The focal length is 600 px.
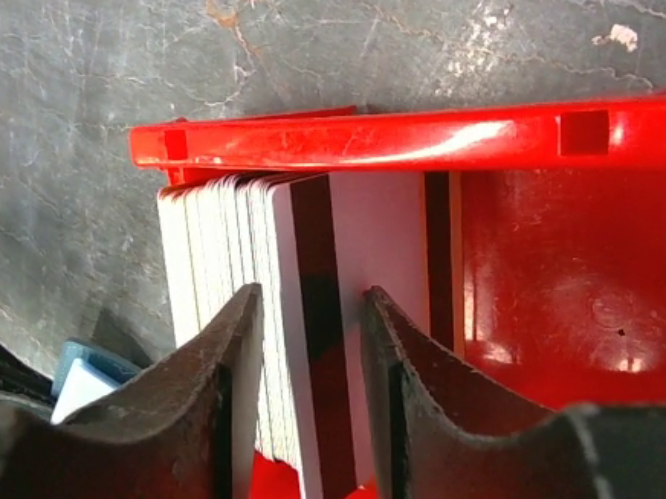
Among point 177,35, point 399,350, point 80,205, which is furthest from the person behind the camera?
point 80,205

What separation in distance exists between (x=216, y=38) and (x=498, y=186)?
0.396 ft

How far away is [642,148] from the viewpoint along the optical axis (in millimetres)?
88

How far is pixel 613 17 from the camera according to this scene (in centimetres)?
15.4

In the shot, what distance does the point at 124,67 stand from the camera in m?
0.25

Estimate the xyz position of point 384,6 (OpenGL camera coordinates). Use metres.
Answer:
(0.016, 0.076, -0.186)

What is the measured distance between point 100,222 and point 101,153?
35 mm

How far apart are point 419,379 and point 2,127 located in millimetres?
309

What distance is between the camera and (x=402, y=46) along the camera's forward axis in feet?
0.61

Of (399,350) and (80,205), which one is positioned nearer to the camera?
(399,350)

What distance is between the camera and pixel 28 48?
0.29 m

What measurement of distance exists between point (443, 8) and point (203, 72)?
0.328ft

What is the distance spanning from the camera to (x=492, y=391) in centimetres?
8.3

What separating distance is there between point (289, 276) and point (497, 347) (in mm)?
85

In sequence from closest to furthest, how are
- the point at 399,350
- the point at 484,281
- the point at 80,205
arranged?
the point at 399,350
the point at 484,281
the point at 80,205

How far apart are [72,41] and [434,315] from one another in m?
0.21

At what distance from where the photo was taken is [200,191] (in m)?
0.16

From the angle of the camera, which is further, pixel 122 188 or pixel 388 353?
pixel 122 188

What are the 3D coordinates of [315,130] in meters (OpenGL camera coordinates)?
(-0.003, 0.023, -0.117)

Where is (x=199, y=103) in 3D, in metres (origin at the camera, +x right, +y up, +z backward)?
(-0.054, 0.059, -0.236)

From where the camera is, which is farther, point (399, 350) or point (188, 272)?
point (188, 272)

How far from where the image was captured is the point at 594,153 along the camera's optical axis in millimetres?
91

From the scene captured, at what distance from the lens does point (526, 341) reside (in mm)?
187
